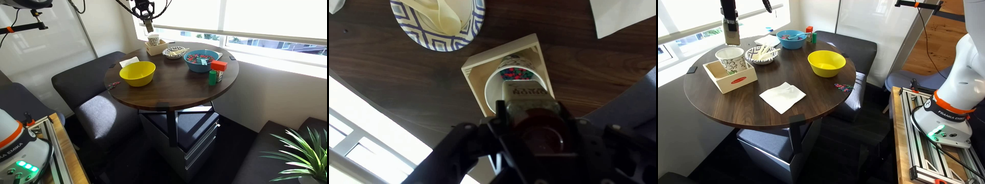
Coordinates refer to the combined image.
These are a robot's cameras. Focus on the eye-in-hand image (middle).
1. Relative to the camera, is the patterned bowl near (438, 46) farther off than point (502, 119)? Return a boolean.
true
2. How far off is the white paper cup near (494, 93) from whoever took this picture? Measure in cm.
approximately 28.1 cm
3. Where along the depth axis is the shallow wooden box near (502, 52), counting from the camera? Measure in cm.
approximately 29.8 cm
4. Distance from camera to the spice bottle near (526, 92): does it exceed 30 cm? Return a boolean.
false
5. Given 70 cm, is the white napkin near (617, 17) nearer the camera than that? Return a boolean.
true
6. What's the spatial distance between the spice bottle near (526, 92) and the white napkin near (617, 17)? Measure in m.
approximately 0.247 m
